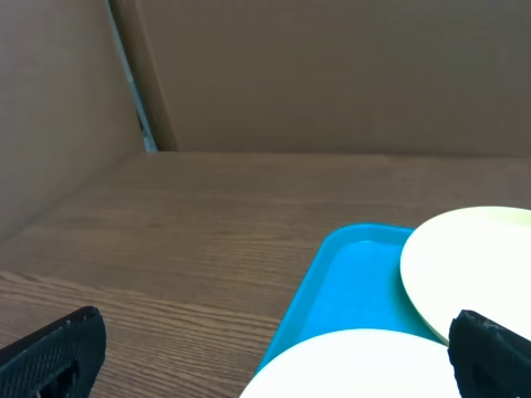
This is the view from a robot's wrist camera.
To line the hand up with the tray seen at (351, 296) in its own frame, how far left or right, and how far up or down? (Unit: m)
right by 0.066, down by 0.148
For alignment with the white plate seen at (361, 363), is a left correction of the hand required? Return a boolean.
False
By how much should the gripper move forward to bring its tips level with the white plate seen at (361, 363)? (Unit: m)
0.101
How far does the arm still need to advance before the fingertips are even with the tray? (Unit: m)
0.181
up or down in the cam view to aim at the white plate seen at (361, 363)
down
